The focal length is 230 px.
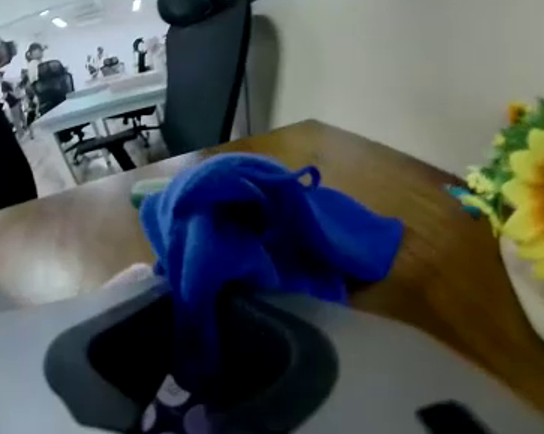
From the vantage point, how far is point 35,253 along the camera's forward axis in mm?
158

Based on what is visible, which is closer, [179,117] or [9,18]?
[179,117]

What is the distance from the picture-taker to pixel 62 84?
1.543 metres

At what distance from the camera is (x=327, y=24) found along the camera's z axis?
0.310 m

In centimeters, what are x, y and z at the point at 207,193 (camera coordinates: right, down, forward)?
(-2.7, -0.9, 9.4)

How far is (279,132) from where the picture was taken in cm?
39.0

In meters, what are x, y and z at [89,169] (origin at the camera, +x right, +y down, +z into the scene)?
(-1.855, -0.413, 1.789)

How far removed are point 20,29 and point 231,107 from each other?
14.793ft

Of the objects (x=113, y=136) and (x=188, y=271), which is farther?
(x=113, y=136)

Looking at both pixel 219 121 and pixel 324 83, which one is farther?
pixel 219 121

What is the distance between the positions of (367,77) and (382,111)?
0.188ft

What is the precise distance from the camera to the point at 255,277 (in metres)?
0.104

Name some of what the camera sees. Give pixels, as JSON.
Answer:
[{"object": "cloth", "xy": [243, 225]}]

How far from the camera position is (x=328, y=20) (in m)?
0.304

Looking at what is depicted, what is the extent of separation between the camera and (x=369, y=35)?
27.2cm

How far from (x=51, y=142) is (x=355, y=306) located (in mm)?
1226

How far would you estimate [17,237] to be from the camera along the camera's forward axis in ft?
0.548

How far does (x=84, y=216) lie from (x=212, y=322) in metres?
0.226
